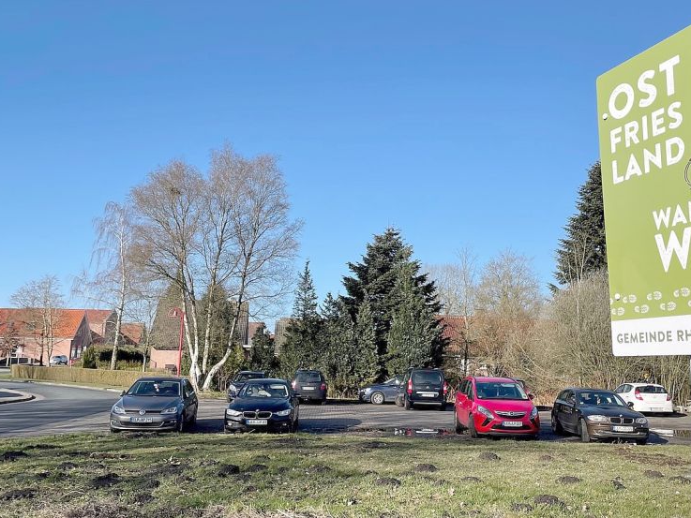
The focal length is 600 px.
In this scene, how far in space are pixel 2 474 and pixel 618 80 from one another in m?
9.72

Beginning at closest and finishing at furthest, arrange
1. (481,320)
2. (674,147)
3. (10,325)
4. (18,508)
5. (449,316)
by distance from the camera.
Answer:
(674,147) → (18,508) → (481,320) → (449,316) → (10,325)

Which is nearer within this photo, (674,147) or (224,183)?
(674,147)

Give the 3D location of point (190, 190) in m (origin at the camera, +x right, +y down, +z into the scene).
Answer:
(-9.48, -4.20, 37.52)

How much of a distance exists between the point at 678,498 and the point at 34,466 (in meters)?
9.37

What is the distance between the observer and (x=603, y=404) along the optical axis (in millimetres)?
16312

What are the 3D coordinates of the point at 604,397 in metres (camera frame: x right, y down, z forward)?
(7.42, 3.99, 16.81)

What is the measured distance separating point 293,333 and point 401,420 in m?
23.7

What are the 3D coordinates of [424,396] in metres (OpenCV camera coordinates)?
(3.66, 6.40, 27.64)

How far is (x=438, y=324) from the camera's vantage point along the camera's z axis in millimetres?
43428

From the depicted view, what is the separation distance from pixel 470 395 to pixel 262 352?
31.4m

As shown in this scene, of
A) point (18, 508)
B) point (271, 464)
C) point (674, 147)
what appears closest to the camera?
point (674, 147)

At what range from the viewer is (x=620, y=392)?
88.2 feet

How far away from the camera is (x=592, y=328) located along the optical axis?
98.6ft

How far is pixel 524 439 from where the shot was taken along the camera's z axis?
15432 millimetres

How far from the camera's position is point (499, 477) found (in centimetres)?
854

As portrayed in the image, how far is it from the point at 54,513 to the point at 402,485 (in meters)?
4.01

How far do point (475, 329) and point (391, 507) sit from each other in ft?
135

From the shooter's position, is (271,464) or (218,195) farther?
(218,195)

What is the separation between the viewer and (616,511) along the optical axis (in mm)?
6469

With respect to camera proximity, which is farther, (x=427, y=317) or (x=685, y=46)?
(x=427, y=317)

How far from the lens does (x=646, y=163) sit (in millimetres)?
2887

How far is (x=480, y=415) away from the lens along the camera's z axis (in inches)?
603
